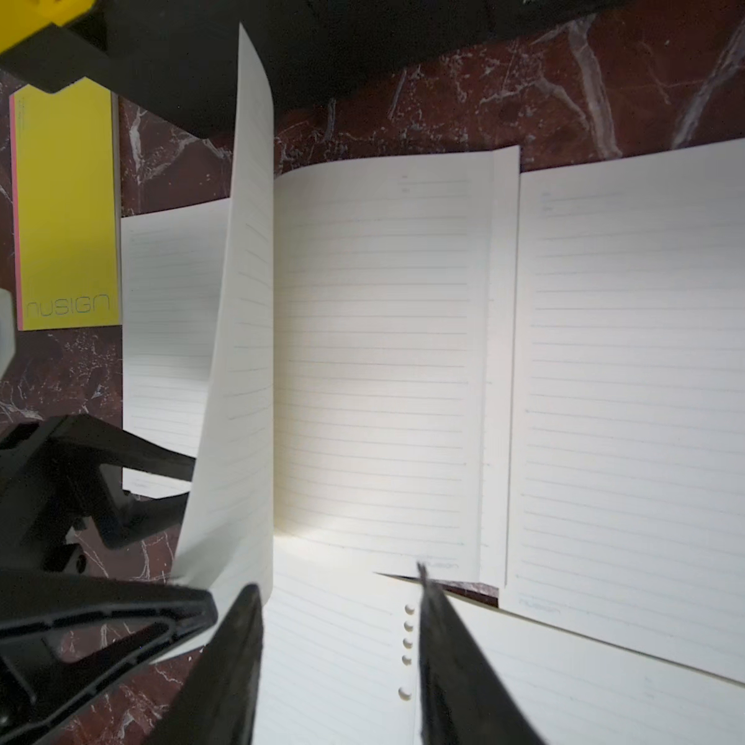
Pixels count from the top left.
- What translation, sideways and vertical only, points the jaws at the notebook near (64, 125)? A rough figure will do. Spell it out.
- Left ten inches, then up four inches
- Does the page near (726, 482) lie left or right of the jaws?
- Right
- How much approach distance remains between the fingertips and the notebook near (64, 125)? A rough figure will do. Spell it out.
- Fourteen inches
- 2.3 inches forward along the gripper axis — would that still leave it short of the page near (726, 482)? Yes or no?
- Yes
